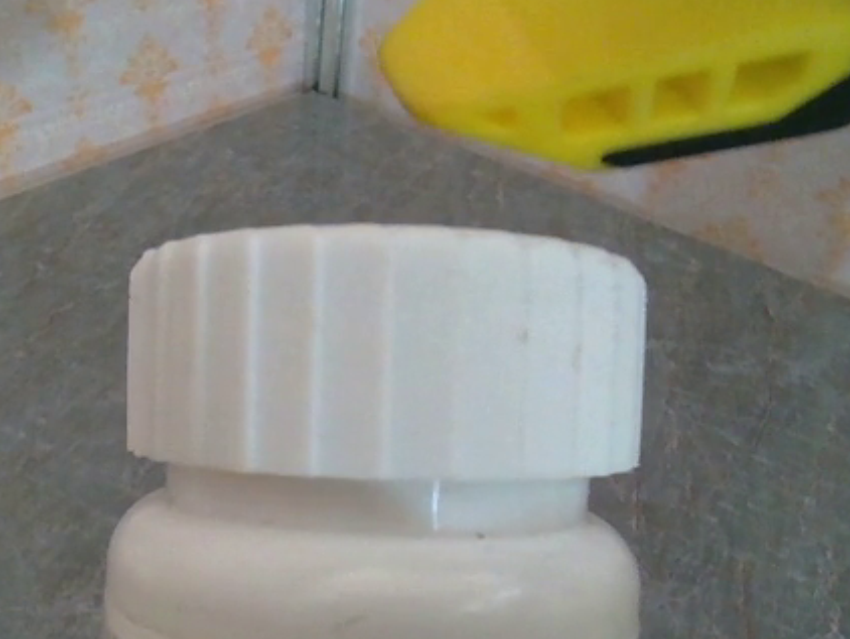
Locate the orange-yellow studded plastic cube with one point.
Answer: The camera can't see the orange-yellow studded plastic cube from here.
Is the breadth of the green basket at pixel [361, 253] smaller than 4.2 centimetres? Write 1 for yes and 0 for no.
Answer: I'd need a view that shows the green basket, and this one doesn't.
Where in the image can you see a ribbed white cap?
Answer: [385, 373]
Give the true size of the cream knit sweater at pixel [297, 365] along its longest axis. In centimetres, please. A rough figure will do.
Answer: This image doesn't seem to have a cream knit sweater in it.
